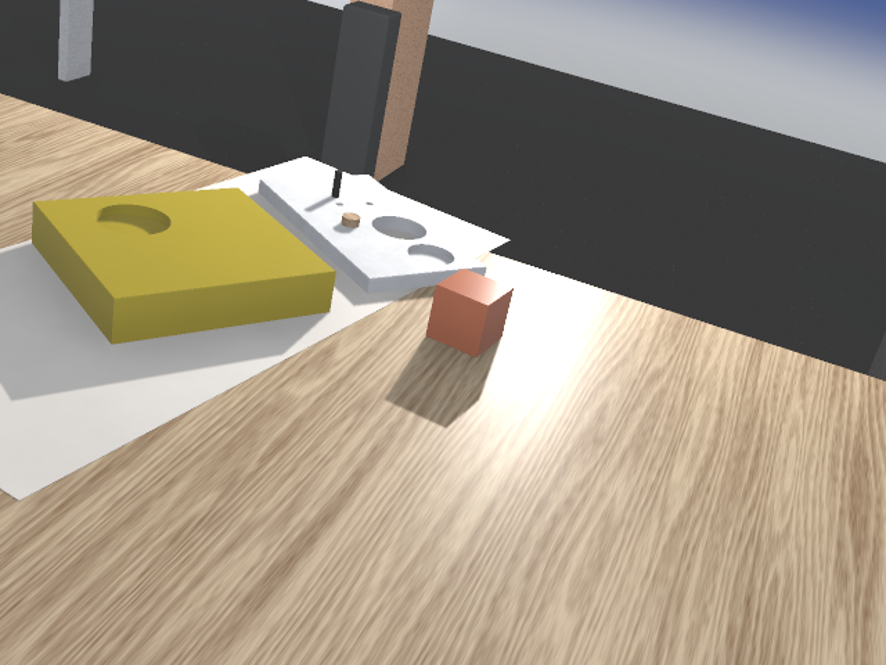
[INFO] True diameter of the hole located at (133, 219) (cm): 4.7
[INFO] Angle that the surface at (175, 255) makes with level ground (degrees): 0
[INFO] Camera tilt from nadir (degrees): 63
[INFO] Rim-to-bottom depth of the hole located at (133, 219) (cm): 0.7
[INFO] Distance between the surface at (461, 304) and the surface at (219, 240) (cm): 15.8
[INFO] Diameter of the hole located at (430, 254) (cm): 3.4
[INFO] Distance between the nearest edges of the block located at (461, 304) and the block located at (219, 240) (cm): 6.3
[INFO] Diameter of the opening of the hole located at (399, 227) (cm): 4.1
